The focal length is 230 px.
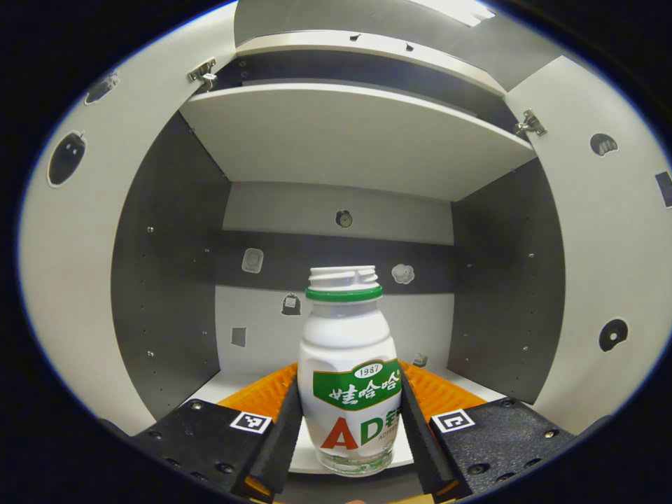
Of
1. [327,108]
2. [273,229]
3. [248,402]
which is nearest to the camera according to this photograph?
[248,402]

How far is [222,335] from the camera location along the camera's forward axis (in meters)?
0.326

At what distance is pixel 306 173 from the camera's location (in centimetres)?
38.9

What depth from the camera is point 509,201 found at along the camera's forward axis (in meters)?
0.257

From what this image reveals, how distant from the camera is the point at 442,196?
1.328 feet

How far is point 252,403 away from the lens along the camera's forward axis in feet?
0.258

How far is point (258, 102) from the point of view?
0.733ft

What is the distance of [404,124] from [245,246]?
320 millimetres

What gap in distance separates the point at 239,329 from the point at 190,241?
0.184 m

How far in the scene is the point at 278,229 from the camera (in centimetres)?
35.2

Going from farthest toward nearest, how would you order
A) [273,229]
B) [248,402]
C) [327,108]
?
1. [273,229]
2. [327,108]
3. [248,402]

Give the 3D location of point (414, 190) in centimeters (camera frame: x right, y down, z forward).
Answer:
(15.1, -13.7, 39.9)

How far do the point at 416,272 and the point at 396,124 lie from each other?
0.269m

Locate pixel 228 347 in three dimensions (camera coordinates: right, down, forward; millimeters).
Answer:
(-189, 185, 324)

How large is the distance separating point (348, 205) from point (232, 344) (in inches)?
13.25

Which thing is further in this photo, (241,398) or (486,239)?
(486,239)

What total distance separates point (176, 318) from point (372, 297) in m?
0.326

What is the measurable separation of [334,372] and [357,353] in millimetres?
14

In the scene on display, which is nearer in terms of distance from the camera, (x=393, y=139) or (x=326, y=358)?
(x=326, y=358)

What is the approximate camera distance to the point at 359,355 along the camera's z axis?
0.280 ft

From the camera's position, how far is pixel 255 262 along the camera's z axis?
0.340m

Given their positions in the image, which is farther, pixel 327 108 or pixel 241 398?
pixel 327 108

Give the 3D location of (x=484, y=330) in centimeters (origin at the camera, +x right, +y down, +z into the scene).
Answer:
(24.2, 14.6, 28.9)
